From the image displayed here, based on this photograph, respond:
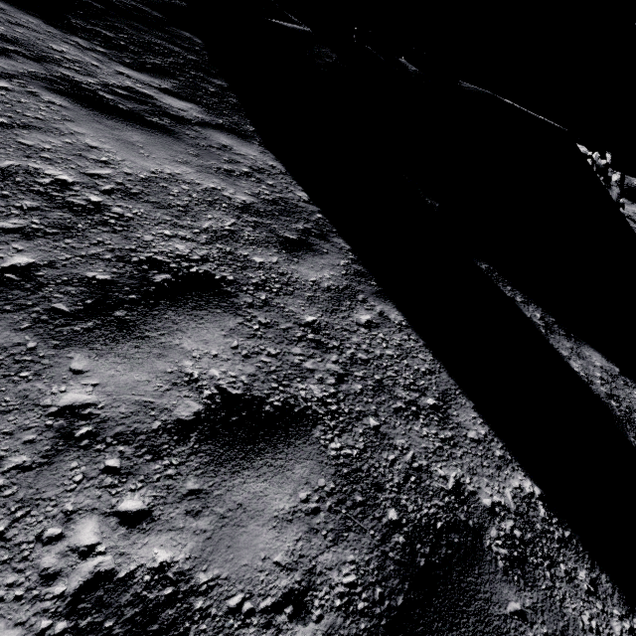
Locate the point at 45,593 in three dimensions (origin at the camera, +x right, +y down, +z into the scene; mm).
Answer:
(-848, 857, 988)

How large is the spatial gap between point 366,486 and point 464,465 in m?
0.81

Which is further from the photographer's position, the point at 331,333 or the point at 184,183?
the point at 184,183

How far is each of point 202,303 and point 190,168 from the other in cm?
210

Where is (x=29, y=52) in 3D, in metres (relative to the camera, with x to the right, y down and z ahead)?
(-3.60, -3.31, 3.96)

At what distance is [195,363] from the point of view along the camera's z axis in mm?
1777

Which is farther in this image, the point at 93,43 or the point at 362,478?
the point at 93,43

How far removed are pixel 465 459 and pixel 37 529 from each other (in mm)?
2209

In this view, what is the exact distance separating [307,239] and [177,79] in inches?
189

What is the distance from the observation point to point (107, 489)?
1229mm

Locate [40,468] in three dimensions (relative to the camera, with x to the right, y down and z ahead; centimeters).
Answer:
(-104, 56, 119)

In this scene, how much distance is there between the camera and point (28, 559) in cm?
102

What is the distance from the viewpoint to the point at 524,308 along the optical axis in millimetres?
4754

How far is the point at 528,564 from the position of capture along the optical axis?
1766 millimetres

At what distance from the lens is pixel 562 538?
200cm

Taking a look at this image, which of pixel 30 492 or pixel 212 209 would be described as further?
pixel 212 209

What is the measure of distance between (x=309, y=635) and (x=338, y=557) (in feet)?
0.91

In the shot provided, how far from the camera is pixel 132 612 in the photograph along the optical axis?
1.04m

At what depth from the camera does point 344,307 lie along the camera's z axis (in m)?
2.77

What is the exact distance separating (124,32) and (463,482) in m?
9.32

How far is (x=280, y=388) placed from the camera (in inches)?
74.7

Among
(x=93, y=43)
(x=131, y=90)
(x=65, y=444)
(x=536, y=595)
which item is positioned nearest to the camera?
(x=65, y=444)

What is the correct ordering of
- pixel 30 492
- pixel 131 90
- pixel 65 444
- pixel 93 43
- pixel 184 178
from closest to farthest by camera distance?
1. pixel 30 492
2. pixel 65 444
3. pixel 184 178
4. pixel 131 90
5. pixel 93 43
